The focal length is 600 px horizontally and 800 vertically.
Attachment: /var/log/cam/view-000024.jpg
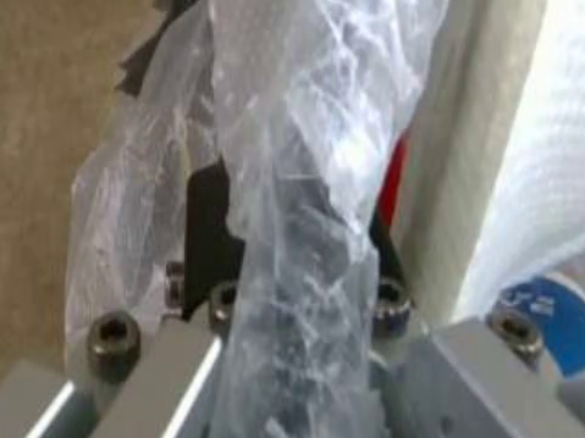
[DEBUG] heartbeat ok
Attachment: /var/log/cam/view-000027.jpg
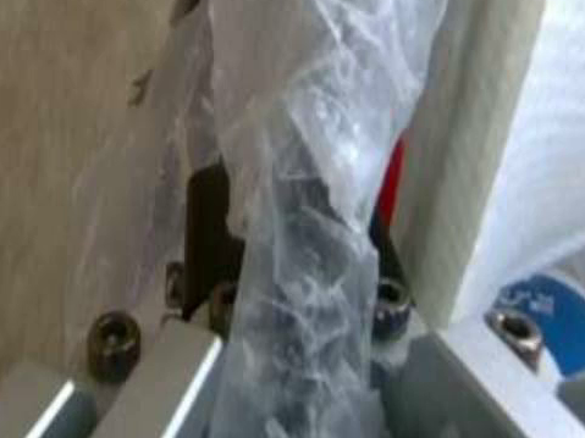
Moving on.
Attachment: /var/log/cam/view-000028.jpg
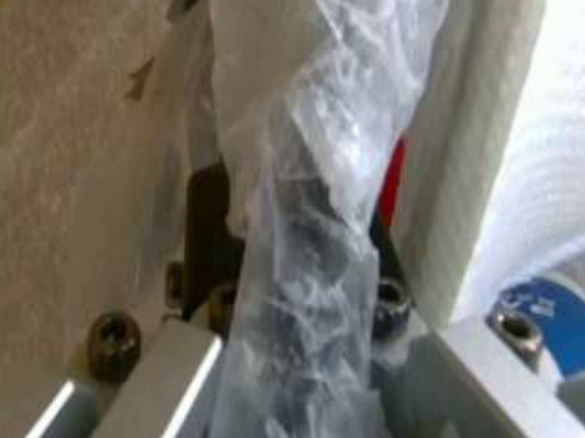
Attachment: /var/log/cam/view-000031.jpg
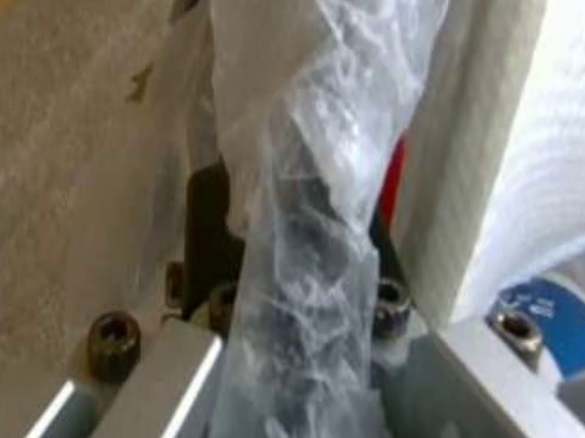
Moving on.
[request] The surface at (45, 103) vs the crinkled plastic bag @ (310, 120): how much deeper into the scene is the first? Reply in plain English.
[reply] The surface at (45, 103) sits 43.9 cm further back.
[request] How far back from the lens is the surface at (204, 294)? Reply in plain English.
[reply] Estimated at 11.4 cm.
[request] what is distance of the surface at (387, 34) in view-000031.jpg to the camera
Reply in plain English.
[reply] 10.4 cm, roughly.
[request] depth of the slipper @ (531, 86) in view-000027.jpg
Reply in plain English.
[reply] Roughly 12.6 cm.
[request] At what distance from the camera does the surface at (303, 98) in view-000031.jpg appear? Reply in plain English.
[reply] About 10.0 cm.
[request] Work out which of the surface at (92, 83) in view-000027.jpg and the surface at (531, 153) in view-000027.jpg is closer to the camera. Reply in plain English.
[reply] I'd say the surface at (531, 153) in view-000027.jpg.
